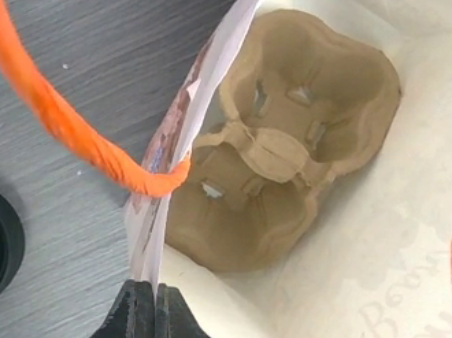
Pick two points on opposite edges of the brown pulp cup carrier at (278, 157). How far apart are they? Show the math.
Physical span ≈ 17.1 cm
Edges: (220, 272), (341, 35)
Apparent span = √((341 - 220)² + (272 - 35)²) = 266 px
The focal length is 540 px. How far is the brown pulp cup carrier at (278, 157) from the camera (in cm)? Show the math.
Distance from the camera = focal length × physical span / apparent span = 540 × 17.1 / 266 = 34.7 cm
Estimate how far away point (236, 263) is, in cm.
37.6
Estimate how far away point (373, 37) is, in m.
0.349
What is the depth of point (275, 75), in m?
0.359
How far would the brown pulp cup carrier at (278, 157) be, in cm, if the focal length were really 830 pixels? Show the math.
Distance from the camera = focal length × physical span / apparent span = 830 × 17.1 / 266 = 53.4 cm
